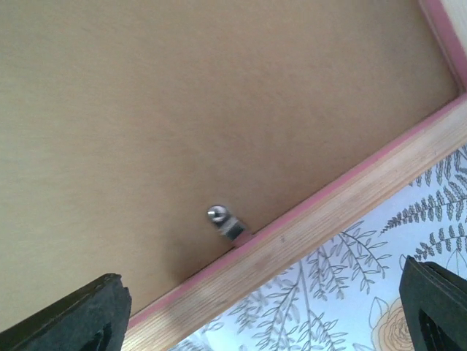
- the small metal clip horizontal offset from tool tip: 16 millimeters to the left
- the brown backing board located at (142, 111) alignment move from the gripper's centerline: 47 millimeters to the left, 44 millimeters up
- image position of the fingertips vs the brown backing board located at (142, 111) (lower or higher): lower
